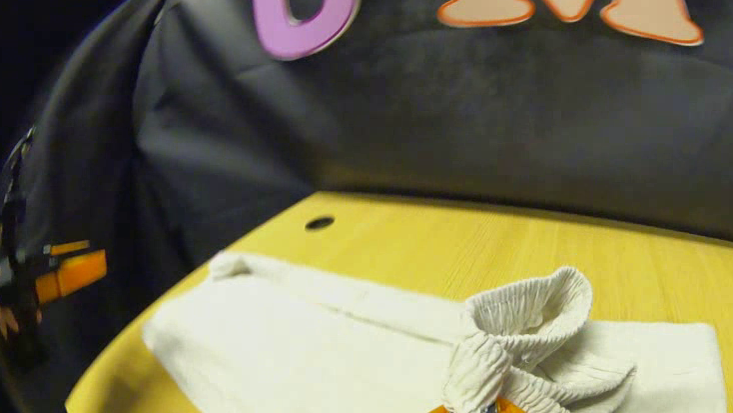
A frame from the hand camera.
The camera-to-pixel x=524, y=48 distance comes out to 358mm.
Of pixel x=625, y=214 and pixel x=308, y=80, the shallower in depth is pixel x=625, y=214.
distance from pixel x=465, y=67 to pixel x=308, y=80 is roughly 293mm
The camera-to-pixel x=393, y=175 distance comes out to 626mm.
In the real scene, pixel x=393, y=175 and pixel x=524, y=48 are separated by 359mm, point to point.
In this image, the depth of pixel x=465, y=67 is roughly 423mm.
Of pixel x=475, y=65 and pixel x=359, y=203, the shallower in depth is pixel x=475, y=65.
